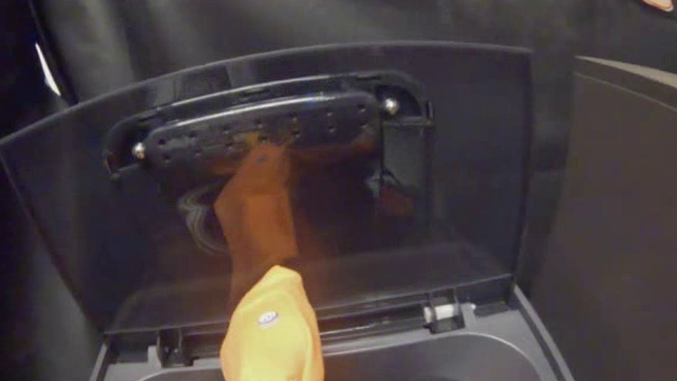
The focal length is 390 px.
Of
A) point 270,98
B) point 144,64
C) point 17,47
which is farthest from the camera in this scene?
point 144,64

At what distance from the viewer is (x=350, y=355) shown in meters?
0.260

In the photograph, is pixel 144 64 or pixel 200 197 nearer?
pixel 200 197

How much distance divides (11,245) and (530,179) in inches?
16.53

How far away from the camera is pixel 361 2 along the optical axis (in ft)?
1.342

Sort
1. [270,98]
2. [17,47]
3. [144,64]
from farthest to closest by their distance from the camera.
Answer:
[144,64], [17,47], [270,98]

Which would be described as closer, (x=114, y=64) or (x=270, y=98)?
(x=270, y=98)

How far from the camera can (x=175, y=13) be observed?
1.266 feet

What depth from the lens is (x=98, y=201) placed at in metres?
0.208

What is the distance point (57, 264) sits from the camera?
21.7 cm

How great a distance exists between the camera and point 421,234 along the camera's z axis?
25.7 centimetres

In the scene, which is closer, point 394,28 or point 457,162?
point 457,162

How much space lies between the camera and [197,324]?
0.261 metres

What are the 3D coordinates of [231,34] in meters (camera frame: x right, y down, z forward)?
(-0.116, -0.216, 0.412)

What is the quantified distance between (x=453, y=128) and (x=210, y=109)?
14.0cm

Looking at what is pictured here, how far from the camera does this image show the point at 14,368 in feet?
0.663

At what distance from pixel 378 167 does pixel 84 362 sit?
31.0 centimetres

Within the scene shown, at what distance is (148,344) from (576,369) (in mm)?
356

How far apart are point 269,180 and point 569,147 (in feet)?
0.718

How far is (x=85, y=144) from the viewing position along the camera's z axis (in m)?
0.192

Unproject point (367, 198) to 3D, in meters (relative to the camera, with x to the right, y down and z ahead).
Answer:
(0.018, 0.005, 0.239)

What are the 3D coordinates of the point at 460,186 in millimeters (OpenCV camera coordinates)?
(79, -5, 244)

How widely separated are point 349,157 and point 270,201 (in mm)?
56
